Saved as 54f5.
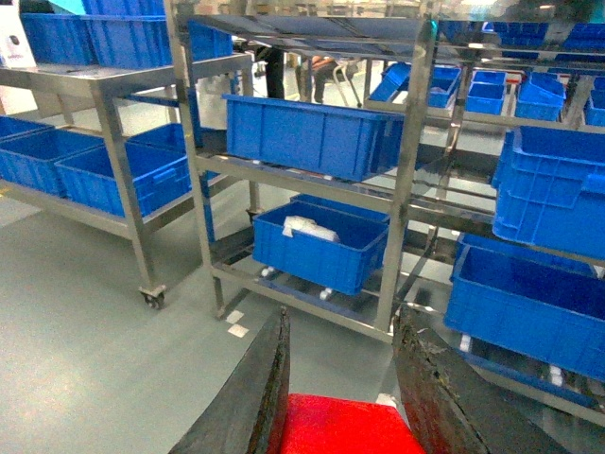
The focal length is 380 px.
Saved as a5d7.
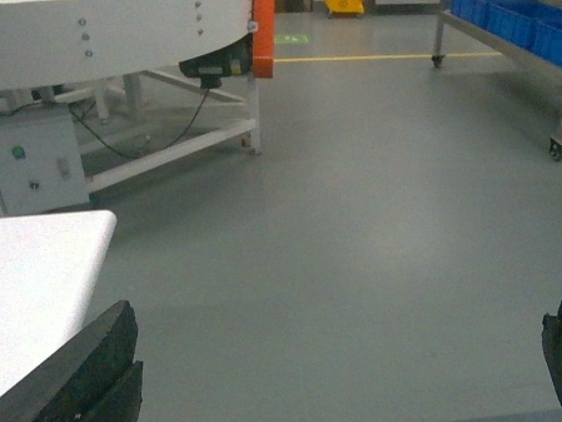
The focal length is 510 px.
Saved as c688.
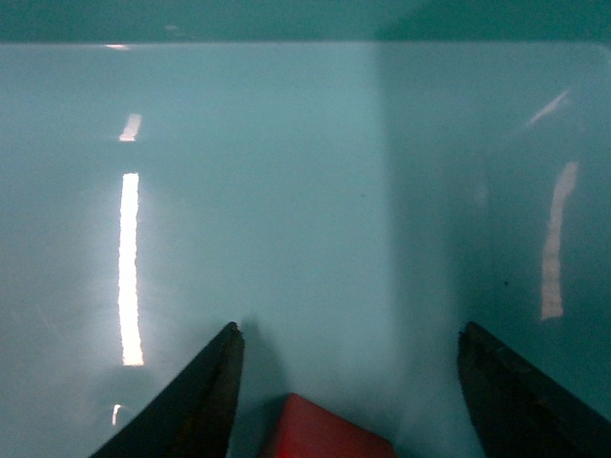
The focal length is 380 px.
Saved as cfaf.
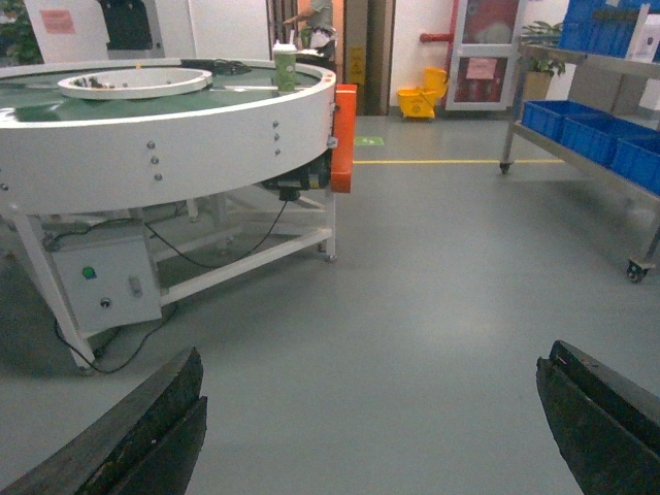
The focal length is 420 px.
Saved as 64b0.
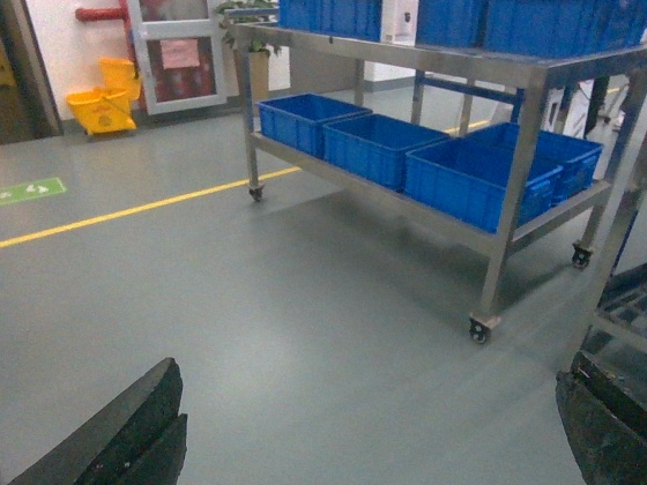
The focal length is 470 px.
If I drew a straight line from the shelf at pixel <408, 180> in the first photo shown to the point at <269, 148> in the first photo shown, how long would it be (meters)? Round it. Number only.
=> 0.42
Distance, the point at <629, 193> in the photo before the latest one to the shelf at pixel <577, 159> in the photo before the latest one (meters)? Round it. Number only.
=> 0.43
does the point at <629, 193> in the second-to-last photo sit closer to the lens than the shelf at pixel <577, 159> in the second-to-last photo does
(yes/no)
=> yes
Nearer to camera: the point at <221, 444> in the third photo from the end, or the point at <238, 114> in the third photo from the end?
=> point at <221, 444> in the third photo from the end
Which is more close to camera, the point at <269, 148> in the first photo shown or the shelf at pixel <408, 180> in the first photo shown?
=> shelf at pixel <408, 180> in the first photo shown
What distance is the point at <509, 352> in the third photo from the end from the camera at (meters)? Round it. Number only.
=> 0.08
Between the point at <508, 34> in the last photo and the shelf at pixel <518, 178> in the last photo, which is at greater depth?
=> point at <508, 34> in the last photo
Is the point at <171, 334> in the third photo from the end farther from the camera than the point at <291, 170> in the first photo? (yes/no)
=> no
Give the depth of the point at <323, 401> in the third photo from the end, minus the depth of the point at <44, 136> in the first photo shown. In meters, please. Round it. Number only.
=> -1.77
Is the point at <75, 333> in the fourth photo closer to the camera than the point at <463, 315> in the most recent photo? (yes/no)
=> yes
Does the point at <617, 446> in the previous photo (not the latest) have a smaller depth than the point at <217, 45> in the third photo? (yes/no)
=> yes
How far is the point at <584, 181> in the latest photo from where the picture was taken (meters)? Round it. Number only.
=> 1.71
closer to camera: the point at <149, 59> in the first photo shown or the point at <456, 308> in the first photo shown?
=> point at <456, 308> in the first photo shown
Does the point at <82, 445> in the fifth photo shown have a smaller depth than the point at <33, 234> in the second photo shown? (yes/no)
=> yes
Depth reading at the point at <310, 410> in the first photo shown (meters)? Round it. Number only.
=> 0.09
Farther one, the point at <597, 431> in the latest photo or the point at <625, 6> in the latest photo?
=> point at <625, 6> in the latest photo
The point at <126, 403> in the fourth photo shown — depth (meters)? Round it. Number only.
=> 0.08
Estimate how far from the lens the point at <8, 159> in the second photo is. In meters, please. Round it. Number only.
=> 1.59
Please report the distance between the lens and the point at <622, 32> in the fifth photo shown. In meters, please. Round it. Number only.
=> 1.42
